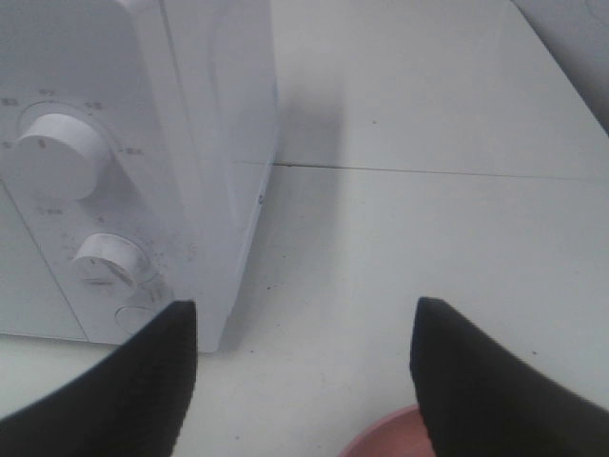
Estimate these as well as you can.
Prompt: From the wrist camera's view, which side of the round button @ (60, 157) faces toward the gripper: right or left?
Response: right

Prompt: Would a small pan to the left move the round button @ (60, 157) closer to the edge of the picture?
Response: no

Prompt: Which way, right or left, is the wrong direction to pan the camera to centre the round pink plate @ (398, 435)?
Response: left

